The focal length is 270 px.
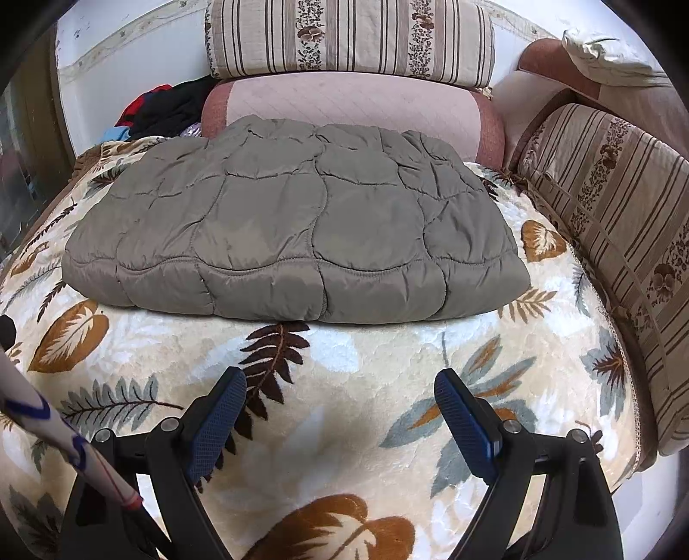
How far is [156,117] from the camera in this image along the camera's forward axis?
20.53 inches

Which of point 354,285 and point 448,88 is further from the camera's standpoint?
point 448,88

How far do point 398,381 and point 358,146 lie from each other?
284mm

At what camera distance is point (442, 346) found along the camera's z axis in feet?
0.817

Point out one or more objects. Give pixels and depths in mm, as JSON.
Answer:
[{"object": "pink bolster cushion", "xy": [353, 103], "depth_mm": 488}, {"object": "cream leaf-print plush blanket", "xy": [370, 344], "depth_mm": 248}]

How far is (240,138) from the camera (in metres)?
0.264

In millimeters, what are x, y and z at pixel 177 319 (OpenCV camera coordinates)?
(-175, 23, 246)

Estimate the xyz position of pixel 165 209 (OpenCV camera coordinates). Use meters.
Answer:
(-0.168, -0.085, 0.205)

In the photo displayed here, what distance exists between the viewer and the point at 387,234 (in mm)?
212

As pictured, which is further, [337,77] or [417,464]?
[337,77]

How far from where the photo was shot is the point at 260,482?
0.516ft

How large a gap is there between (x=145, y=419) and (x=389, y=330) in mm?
252

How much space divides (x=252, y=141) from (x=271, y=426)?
29.7cm

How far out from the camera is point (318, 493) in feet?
0.513

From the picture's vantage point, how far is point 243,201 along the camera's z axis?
0.206m

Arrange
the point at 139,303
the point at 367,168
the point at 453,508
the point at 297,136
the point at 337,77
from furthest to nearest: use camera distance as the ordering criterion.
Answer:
the point at 337,77
the point at 297,136
the point at 367,168
the point at 139,303
the point at 453,508

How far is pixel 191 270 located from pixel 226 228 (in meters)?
0.044

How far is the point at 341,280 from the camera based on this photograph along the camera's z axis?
7.84 inches
